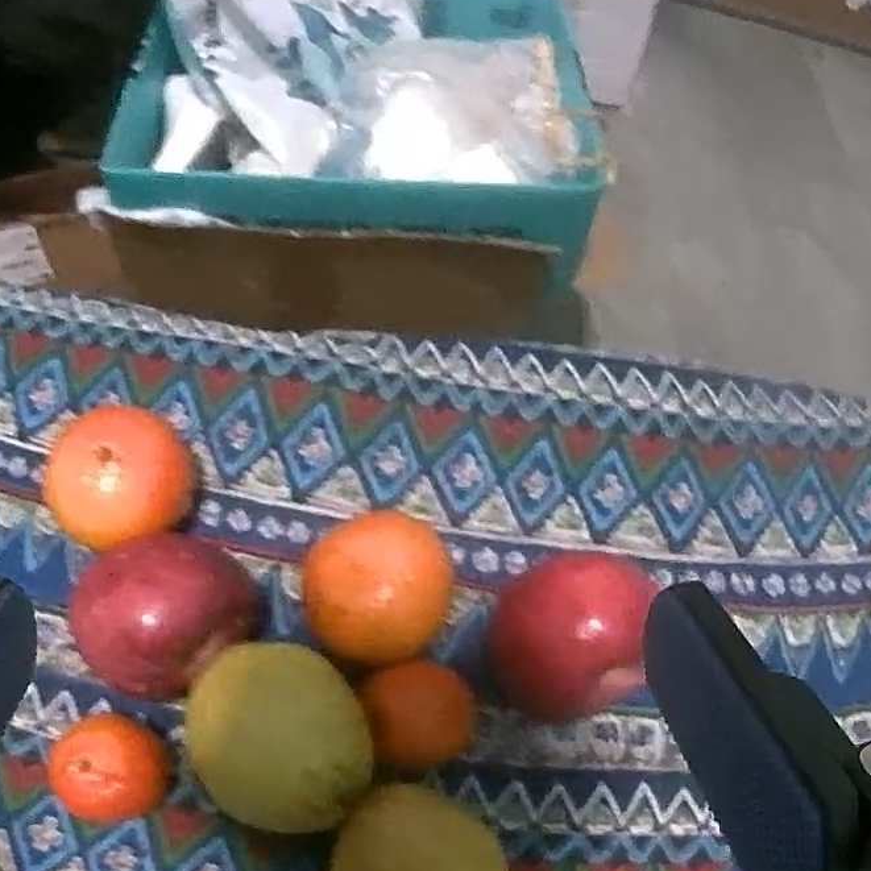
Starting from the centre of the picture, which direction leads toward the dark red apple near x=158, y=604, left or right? left
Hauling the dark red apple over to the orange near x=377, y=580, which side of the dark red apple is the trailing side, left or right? left
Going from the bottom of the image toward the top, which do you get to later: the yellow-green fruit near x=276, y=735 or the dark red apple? the dark red apple
